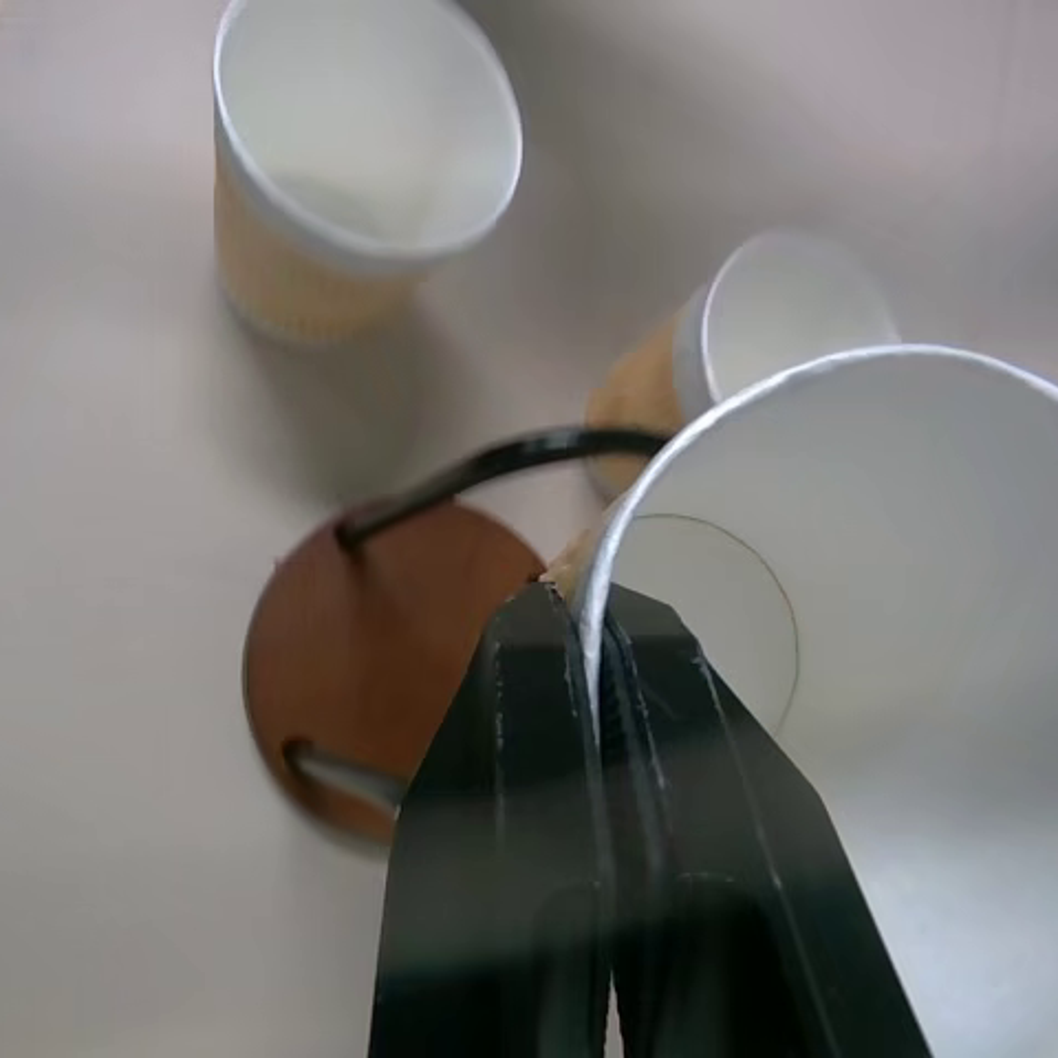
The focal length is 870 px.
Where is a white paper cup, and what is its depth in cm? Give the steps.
Pixel: (424, 148)
Edges: (217, 170), (519, 170)
Size in pixels = 519 - 217 = 302 px
True size ≈ 7.5 cm
Distance from the camera = focal length × true size / size in pixels = 870 × 7.5 / 302 = 21.6 cm
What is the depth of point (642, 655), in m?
0.074
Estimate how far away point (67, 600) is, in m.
0.240
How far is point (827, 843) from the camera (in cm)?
6.3
